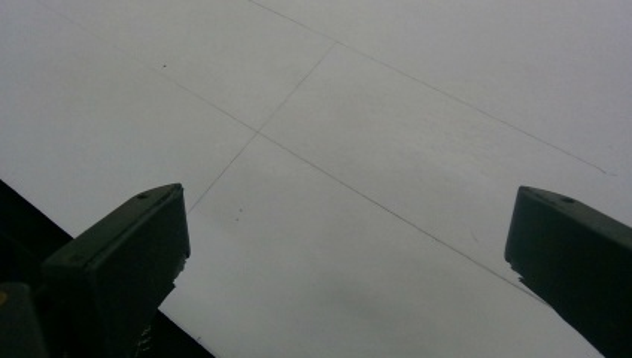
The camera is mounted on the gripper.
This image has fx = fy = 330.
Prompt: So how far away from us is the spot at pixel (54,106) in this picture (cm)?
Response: 21.4 centimeters

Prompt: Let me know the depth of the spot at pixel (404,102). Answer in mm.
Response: 216 millimeters

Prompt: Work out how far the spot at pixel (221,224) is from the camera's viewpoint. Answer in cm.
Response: 18.3 centimeters

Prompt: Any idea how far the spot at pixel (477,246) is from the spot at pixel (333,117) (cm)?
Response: 11.5 centimeters

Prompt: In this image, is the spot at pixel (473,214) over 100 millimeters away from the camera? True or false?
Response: true

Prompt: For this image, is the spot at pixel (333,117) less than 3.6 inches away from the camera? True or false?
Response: false

